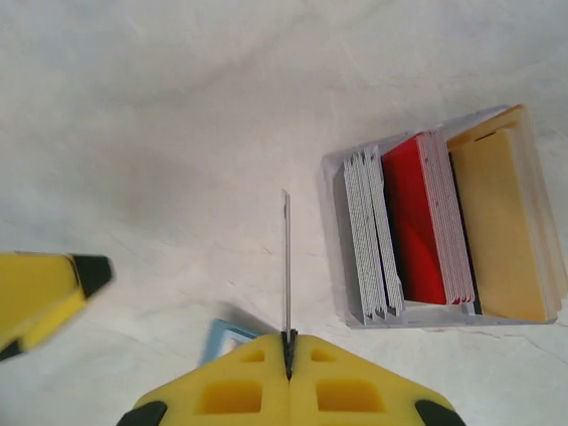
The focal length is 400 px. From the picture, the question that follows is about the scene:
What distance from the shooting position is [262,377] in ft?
0.232

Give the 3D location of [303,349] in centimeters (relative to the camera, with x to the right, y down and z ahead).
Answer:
(0.4, 2.8, 8.2)

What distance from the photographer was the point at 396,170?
215mm

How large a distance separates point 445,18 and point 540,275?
0.179 metres

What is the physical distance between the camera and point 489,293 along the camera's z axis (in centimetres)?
19.2

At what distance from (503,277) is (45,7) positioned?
0.496m

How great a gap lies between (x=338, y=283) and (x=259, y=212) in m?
0.080

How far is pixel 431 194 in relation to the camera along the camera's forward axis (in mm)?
190

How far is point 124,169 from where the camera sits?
0.360 metres

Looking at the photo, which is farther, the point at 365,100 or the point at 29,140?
the point at 29,140

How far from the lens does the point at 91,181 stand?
37.5 centimetres

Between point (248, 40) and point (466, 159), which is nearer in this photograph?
point (466, 159)

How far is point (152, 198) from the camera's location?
345 mm

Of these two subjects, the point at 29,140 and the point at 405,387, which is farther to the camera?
the point at 29,140

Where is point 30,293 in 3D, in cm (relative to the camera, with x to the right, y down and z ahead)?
(-9.6, 3.1, 14.8)

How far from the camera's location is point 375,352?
0.866 feet

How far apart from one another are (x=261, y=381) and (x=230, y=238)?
0.245 meters

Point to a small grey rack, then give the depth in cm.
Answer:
[337, 230], 27.9 cm
